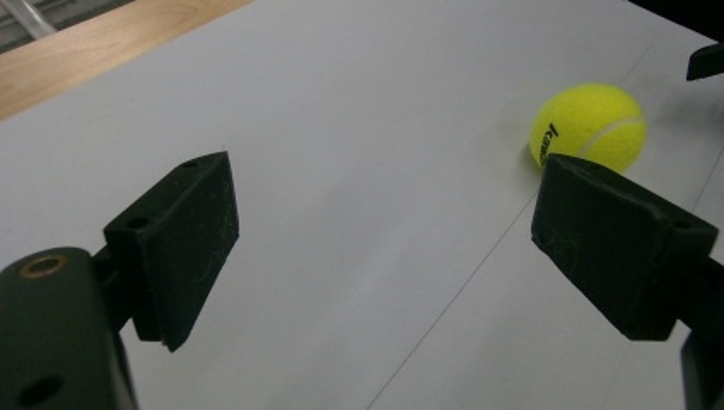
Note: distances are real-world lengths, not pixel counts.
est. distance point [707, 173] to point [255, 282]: 0.347 m
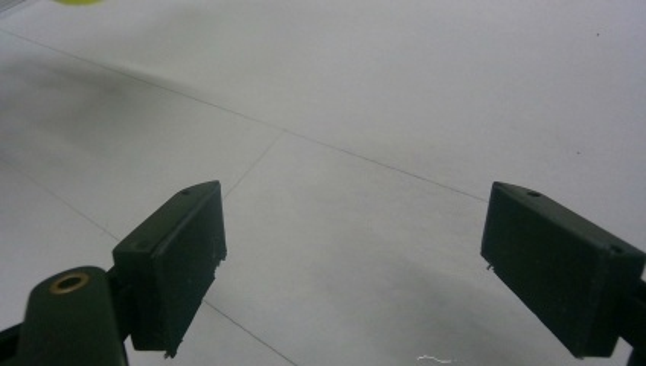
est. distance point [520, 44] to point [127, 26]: 0.314 m
